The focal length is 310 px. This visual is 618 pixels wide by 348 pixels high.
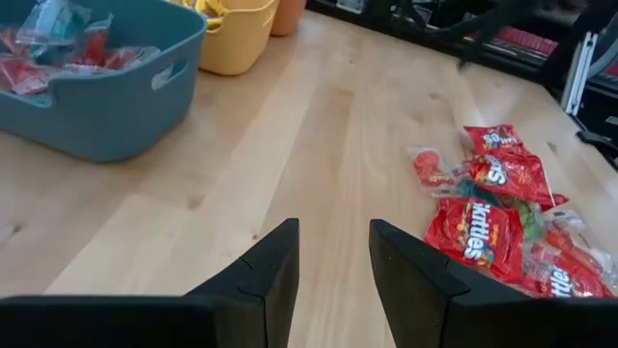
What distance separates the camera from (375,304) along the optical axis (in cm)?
20.3

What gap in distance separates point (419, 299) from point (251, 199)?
18.4cm

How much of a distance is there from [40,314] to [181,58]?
23.3 centimetres

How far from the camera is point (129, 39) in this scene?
290mm

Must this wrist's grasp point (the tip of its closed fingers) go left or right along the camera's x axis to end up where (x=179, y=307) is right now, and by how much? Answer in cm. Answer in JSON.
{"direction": "left", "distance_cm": 2.5}

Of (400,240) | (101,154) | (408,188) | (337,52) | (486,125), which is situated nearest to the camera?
(400,240)

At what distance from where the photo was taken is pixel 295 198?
252 millimetres

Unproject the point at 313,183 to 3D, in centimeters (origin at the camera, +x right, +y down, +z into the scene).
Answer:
(0.2, 0.5, 26.9)

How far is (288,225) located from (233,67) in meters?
0.30

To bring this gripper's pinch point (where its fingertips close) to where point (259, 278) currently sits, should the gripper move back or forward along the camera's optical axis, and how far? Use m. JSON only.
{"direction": "back", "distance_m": 0.045}

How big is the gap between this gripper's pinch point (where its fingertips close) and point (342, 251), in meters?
0.12

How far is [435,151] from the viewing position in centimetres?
35.1

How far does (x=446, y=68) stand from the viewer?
0.56 m

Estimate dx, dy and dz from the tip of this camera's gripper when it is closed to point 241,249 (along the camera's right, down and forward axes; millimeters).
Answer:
(-57, 29, 99)

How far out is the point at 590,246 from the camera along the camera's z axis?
297 mm

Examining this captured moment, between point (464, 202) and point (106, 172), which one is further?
point (464, 202)

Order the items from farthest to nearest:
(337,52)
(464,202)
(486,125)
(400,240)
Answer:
(337,52)
(486,125)
(464,202)
(400,240)

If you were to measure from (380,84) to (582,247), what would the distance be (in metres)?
0.29

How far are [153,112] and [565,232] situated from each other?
0.36m

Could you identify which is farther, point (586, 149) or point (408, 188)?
point (586, 149)

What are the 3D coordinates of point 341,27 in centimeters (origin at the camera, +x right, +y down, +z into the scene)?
(5.6, -27.9, 58.1)

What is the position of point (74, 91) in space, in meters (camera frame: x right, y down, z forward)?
(-0.133, -0.048, 0.175)

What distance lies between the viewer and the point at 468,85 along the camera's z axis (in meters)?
0.53

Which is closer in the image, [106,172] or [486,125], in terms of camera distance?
[106,172]

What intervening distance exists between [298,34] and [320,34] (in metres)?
0.04

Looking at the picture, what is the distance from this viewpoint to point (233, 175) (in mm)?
254

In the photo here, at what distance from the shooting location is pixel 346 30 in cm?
57.8
